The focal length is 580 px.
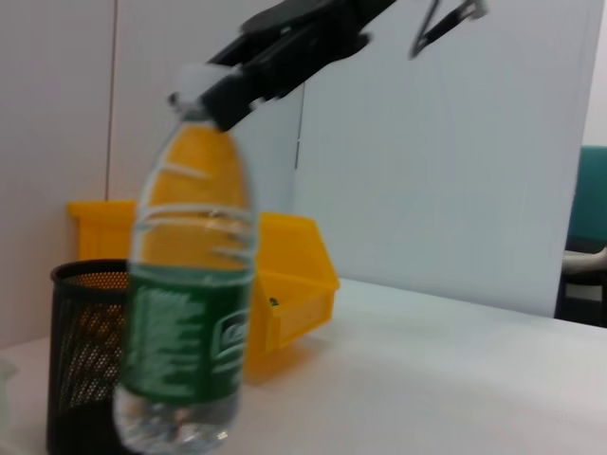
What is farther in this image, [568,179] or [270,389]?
[568,179]

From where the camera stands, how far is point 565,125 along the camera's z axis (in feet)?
2.496

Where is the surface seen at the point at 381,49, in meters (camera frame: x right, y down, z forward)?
(0.123, -0.262, 0.844)

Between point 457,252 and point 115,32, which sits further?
point 457,252

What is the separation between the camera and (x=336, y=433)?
39.5cm

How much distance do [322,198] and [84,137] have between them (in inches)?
17.49

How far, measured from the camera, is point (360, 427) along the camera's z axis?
40.8cm

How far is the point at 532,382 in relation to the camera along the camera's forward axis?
528 millimetres

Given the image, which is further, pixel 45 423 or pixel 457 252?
pixel 457 252

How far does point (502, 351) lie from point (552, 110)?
0.345 metres

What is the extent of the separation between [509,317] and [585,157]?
1.234 m

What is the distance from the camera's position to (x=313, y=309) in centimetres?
52.0

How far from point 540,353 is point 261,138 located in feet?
1.467

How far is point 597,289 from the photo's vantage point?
240.2cm

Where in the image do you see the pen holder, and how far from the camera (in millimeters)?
(80, 352), 316 millimeters

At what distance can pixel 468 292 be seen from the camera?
32.85 inches

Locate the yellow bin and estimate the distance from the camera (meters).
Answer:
(290, 284), 0.572 meters

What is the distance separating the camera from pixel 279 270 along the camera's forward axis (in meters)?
0.583

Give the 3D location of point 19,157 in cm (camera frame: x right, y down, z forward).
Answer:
(-22.5, -5.9, 47.4)
